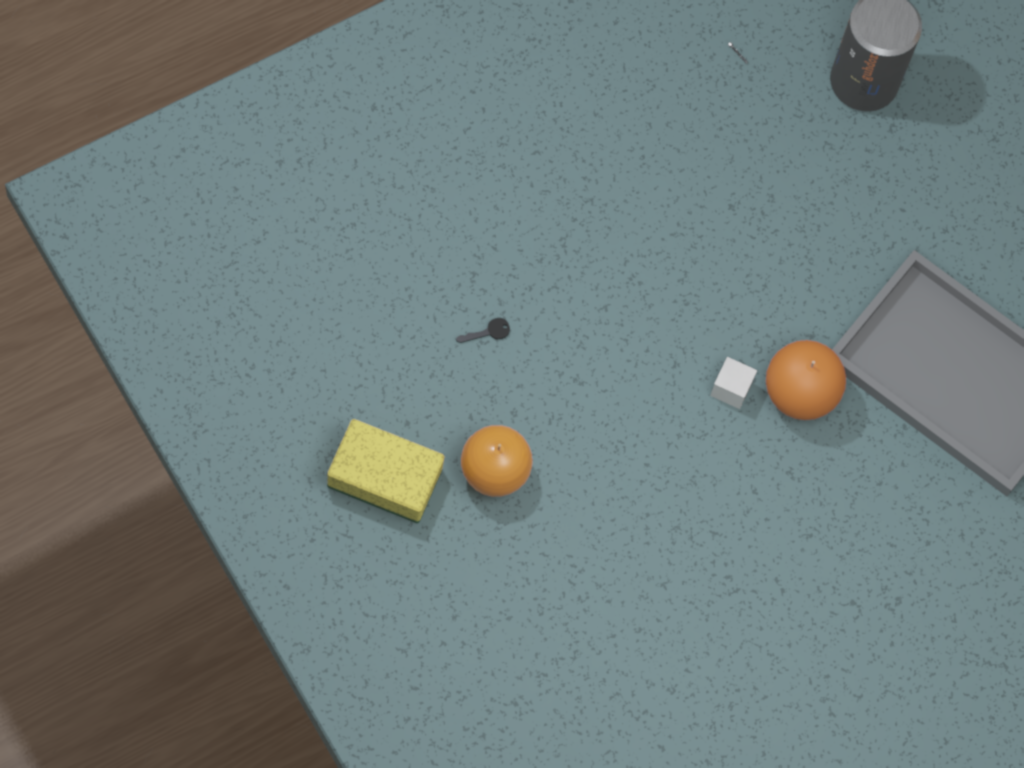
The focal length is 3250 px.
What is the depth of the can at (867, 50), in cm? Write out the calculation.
Actual span ≈ 6.4 cm
Edge pixels: (842, 41), (908, 64)
Span in pixels = √((908 − 842)² + (64 − 41)²) = 70 px
Depth = focal length × actual span ÷ span in pixels = 3250 × 6.4 ÷ 70 = 297.1 cm
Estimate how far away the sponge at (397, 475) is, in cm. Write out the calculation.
Actual span ≈ 9.2 cm
Edge pixels: (337, 452), (433, 490)
Span in pixels = √((433 − 337)² + (490 − 452)²) = 103 px
Depth = focal length × actual span ÷ span in pixels = 3250 × 9.2 ÷ 103 = 290.3 cm
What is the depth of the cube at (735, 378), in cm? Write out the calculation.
Actual span ≈ 3.7 cm
Edge pixels: (725, 401), (742, 364)
Span in pixels = √((742 − 725)² + (401 − 364)²) = 41 px
Depth = focal length × actual span ÷ span in pixels = 3250 × 3.7 ÷ 41 = 293.3 cm
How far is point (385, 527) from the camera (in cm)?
286.7
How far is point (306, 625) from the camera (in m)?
2.829
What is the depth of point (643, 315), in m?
2.960
